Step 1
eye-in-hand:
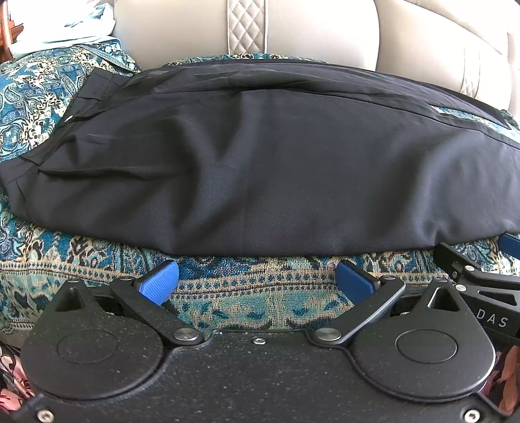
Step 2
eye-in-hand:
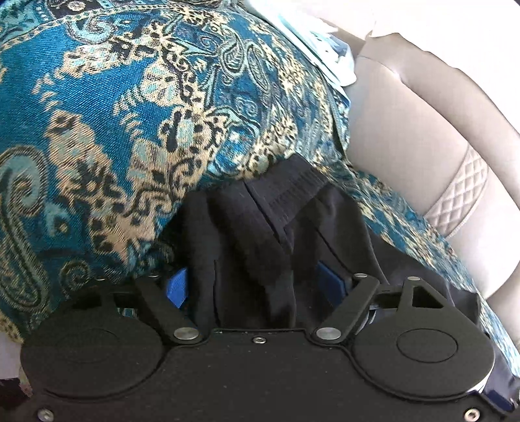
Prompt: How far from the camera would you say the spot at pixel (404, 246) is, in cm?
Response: 28.7

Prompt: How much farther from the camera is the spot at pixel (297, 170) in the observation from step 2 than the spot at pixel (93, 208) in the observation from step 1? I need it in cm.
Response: 5.0

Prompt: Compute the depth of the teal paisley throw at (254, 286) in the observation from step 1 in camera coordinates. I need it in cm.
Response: 15.3

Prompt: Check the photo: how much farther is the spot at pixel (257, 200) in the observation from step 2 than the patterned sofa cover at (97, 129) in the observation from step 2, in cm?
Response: 7.9

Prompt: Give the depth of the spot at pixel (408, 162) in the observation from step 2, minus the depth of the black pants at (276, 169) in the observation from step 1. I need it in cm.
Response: 22.5

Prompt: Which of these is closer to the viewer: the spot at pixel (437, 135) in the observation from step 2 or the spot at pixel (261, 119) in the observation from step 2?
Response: spot at pixel (261, 119) in the observation from step 2

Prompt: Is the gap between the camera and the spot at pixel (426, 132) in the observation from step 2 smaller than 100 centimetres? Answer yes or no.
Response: yes

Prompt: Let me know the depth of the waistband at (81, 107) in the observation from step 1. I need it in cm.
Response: 30.2

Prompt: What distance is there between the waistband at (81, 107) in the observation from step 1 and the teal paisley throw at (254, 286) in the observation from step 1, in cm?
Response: 39.7

